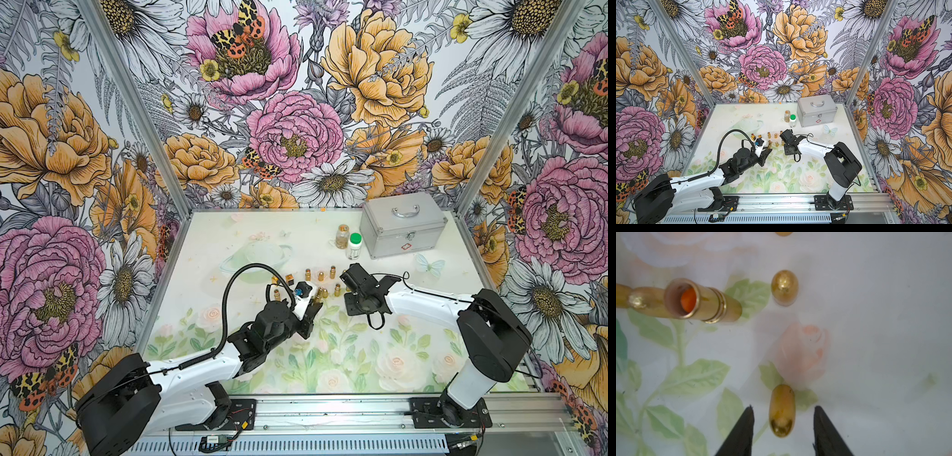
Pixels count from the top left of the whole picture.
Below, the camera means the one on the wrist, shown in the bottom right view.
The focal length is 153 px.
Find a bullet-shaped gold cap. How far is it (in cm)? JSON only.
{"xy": [782, 407], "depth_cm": 9.9}
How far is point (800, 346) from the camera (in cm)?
12.3
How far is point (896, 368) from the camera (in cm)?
12.2
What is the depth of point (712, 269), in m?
0.123
